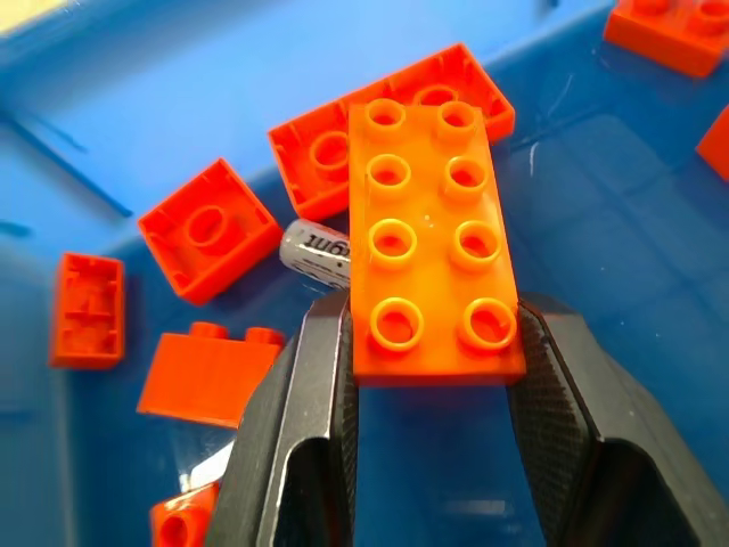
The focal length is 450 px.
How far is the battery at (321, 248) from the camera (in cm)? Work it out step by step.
True size ≈ 1.4 cm
Edges: (310, 276), (329, 228)
Size in pixels = √((329 − 310)² + (276 − 228)²) = 52 px
Depth = focal length × true size ÷ size in pixels = 450 × 1.4 ÷ 52 = 12.1 cm
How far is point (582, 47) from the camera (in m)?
0.14
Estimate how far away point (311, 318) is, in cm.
8.0
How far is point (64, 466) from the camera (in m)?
0.11
